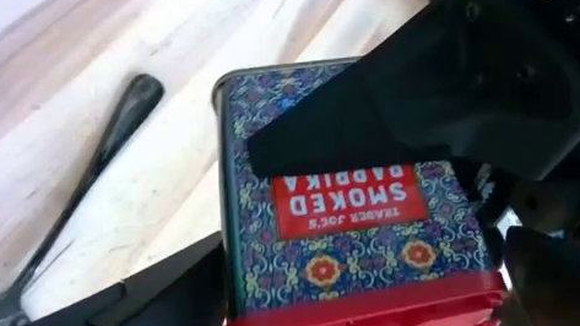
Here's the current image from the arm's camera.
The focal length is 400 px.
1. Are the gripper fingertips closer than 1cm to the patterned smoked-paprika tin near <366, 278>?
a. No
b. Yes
a. No
